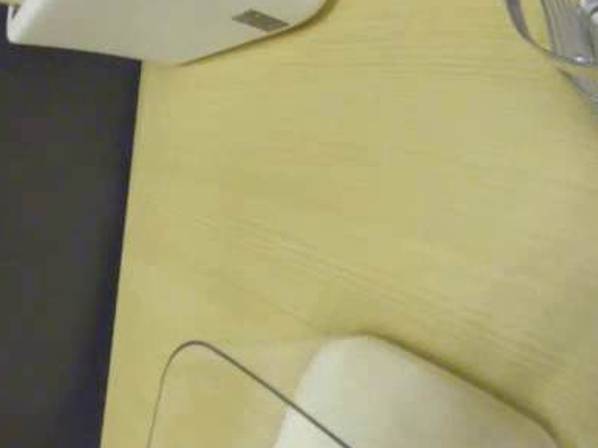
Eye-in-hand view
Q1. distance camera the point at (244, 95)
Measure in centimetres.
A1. 40.9

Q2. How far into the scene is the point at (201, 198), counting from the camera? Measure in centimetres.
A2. 44.8

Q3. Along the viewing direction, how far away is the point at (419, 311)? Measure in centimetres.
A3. 28.5

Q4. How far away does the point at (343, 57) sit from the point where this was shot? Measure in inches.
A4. 13.1

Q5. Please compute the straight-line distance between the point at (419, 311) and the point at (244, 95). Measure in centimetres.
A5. 23.5

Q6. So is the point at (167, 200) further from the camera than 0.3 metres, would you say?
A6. yes

